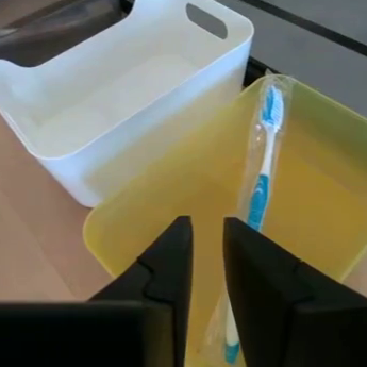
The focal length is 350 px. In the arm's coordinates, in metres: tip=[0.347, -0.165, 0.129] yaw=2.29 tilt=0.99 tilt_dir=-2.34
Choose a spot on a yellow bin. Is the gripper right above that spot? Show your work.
Yellow bin: at (339, 197)
Where the gripper would land: (222, 327)
Error right in the picture ≈ 0.098 m
Error up in the picture ≈ 0.092 m
Picture right, in the arm's axes = (cos(yaw), sin(yaw)) = (cos(2.29), sin(2.29)) = (-0.659, 0.752)
Picture up, in the arm's axes = (-sin(yaw), cos(yaw)) = (-0.752, -0.659)
Move = error right * picture right + error up * picture up = 0.098 * (-0.659, 0.752) + 0.092 * (-0.752, -0.659) = (-0.134, 0.013) m
Goal = tip + move = (0.347, -0.165) + (-0.134, 0.013) = (0.213, -0.152) m
Distance to move = sqrt((-0.134)^2 + 0.013^2) = 0.135 m
Lined up (within 0.02 m)? 0.135 >= 0.02, so no
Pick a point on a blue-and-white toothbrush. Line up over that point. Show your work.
Blue-and-white toothbrush: at (259, 200)
Where the gripper would land: (222, 327)
Error right in the picture ≈ 0.031 m
Error up in the picture ≈ 0.071 m
Picture right, in the arm's axes = (cos(yaw), sin(yaw)) = (cos(2.29), sin(2.29)) = (-0.659, 0.752)
Picture up, in the arm's axes = (-sin(yaw), cos(yaw)) = (-0.752, -0.659)
Move = error right * picture right + error up * picture up = 0.031 * (-0.659, 0.752) + 0.071 * (-0.752, -0.659) = (-0.074, -0.023) m
Goal = tip + move = (0.347, -0.165) + (-0.074, -0.023) = (0.273, -0.188) m
Distance to move = sqrt((-0.074)^2 + (-0.023)^2) = 0.077 m
Lined up to begin with (within 0.02 m)? 0.077 >= 0.02, so no
